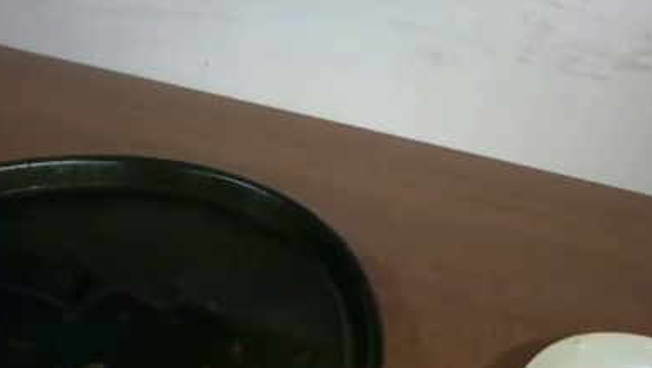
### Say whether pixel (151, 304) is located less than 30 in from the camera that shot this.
yes

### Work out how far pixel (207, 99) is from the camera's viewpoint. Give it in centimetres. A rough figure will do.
about 67 cm

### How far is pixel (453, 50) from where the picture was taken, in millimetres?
about 582 mm

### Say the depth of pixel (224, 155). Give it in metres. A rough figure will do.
about 0.55 m

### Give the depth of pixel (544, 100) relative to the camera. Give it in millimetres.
about 574 mm

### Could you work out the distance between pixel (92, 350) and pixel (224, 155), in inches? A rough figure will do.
about 10 in

